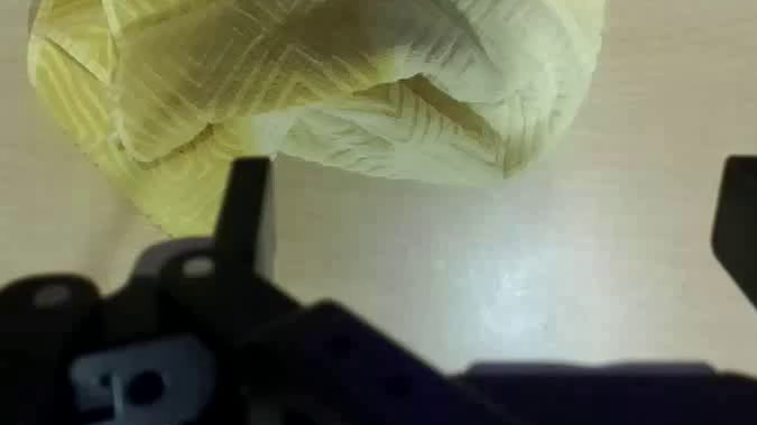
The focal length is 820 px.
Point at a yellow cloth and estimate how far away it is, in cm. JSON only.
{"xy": [213, 58], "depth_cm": 46.6}
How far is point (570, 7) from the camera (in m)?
0.503
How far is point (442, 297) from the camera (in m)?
0.590
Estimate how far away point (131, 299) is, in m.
0.116
